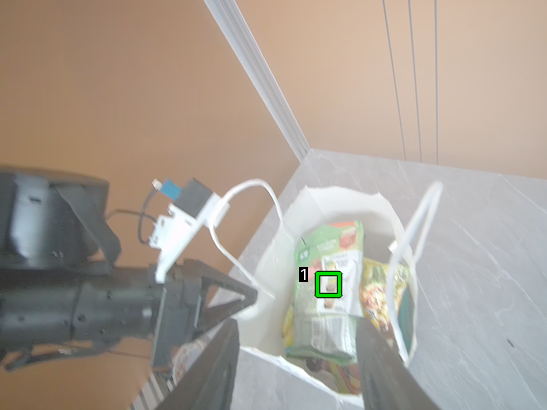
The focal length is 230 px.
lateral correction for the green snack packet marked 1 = right: 39 mm
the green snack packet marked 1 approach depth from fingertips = 134 mm
